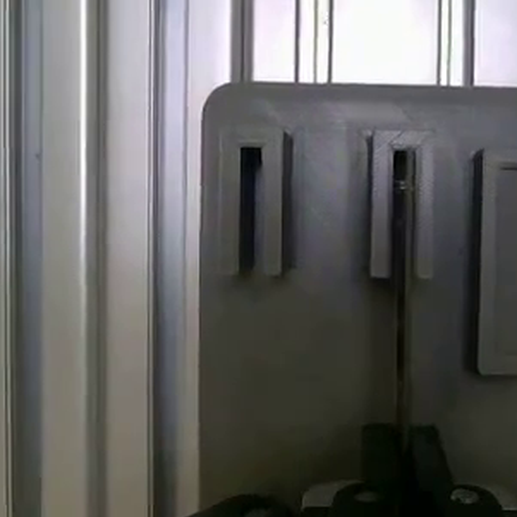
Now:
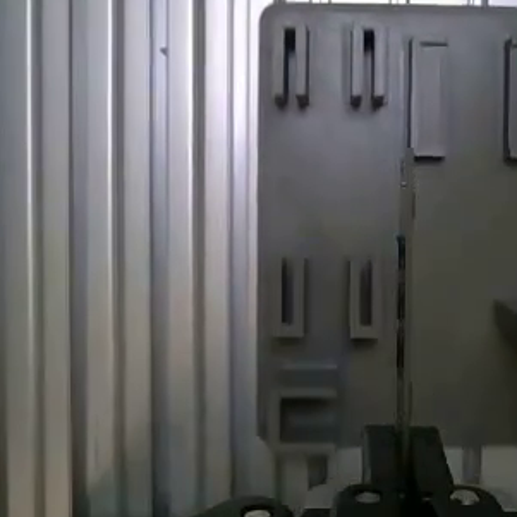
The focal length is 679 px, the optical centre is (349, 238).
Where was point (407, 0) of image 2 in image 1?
[470, 70]
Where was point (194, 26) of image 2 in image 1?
[88, 121]
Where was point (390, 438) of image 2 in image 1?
on the gripper
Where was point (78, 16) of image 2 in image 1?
out of view
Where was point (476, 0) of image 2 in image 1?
out of view
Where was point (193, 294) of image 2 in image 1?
out of view
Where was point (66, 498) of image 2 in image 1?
out of view
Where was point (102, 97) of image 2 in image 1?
out of view
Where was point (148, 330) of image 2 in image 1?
out of view
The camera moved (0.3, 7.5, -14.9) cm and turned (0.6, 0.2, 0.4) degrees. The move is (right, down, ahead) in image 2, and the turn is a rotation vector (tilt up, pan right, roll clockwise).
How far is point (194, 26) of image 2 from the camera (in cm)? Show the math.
In image 1: (88, 121)
Lens distortion: small
With the camera's turn undone = (88, 121) rotated by (-0.6, -0.2, -0.4) degrees = (85, 130)
Shift in x = 85 - 194 = -109 px
Pixels from centre = 85 - 349 = -264 px
Depth = (focal length × move right - pixels from centre × move ahead) / shift = (679 × 0.3 - (-264) × (-14.9)) / (-109) = (203.7 - 3933.6) / (-109) = -3729.9 / (-109) = 34.2 cm
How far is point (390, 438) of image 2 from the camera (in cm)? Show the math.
In image 1: it moves with the camera, so can't triangulate
Depth ≈ 14.2 cm
